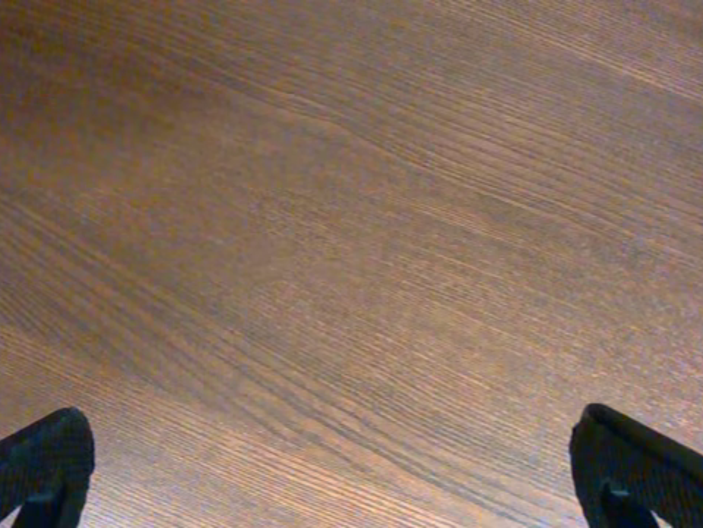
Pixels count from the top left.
> How far is the surface at (167, 386) from the surface at (53, 500)?
A. 32.8 cm
B. 57.6 cm
C. 18.6 cm
D. 10.6 cm
C.
> Compare the surface at (167, 386) with the surface at (53, 500): which one is closer to the camera?
A. the surface at (53, 500)
B. the surface at (167, 386)
A.
> How much distance separates the camera from the surface at (642, 110)?
A. 29.5 cm
B. 105.7 cm
C. 200.3 cm
D. 55.8 cm
A.
> From the camera, how far is the surface at (164, 222)?
A. 27.8 cm
B. 55.6 cm
C. 6.9 cm
D. 13.9 cm
A.
> Depth estimate for the surface at (538, 367), please.
A. 6.2 cm
B. 26.3 cm
C. 12.8 cm
B.
